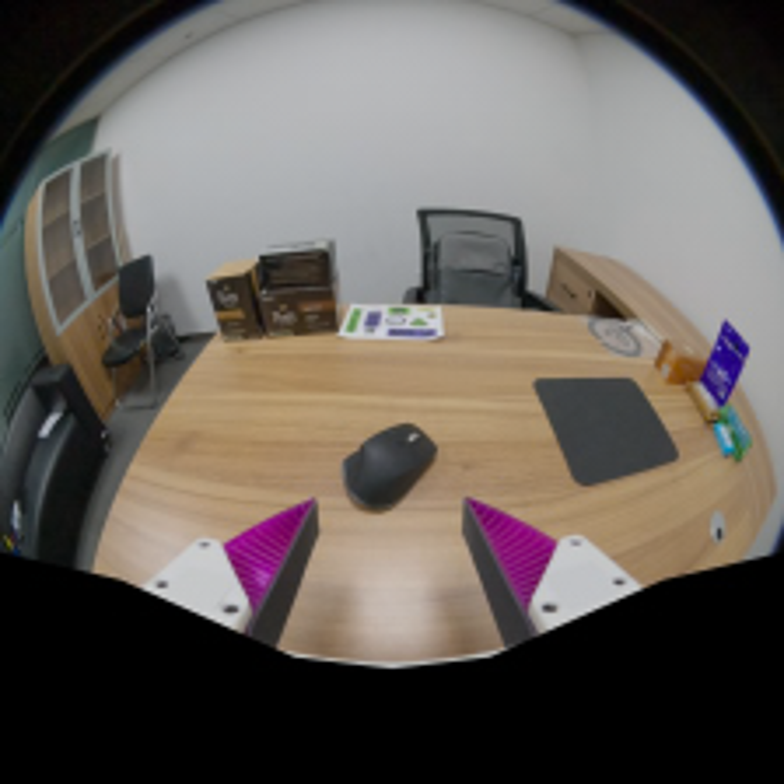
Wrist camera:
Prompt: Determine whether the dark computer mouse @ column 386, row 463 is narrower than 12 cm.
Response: yes

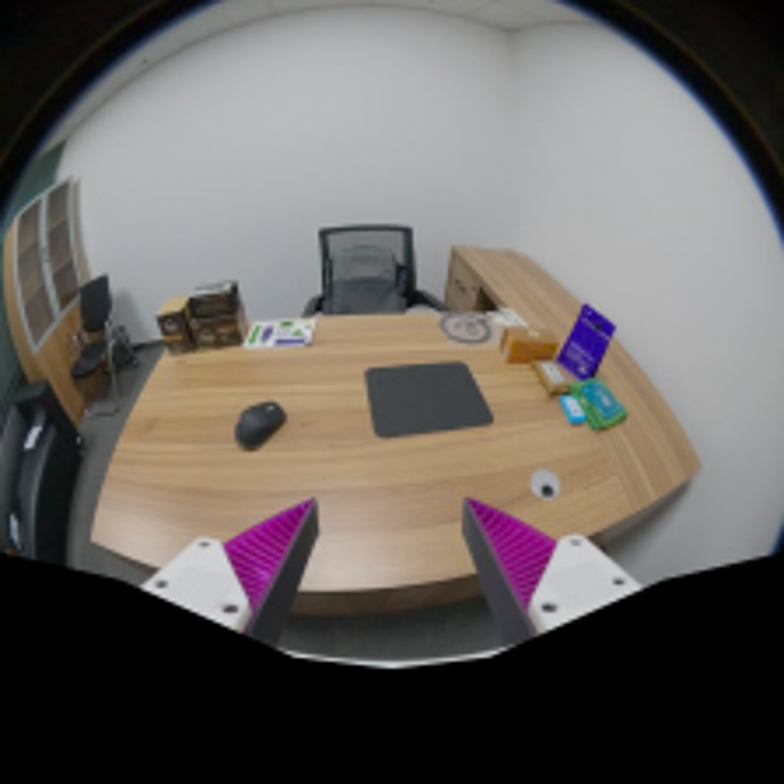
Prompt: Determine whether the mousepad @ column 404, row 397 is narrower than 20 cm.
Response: no

